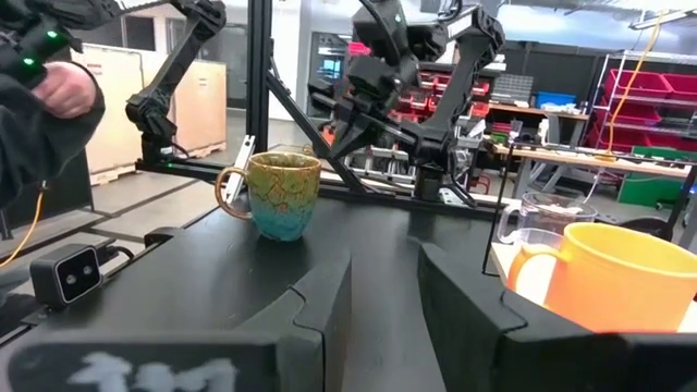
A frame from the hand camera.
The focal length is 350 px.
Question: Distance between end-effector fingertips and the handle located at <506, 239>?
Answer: 323 millimeters

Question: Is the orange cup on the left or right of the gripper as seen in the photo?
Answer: right

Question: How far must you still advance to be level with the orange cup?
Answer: 105 millimeters

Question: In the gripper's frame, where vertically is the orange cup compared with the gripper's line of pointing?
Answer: down 83 millimeters

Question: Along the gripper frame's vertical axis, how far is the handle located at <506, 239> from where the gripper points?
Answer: down 125 millimeters

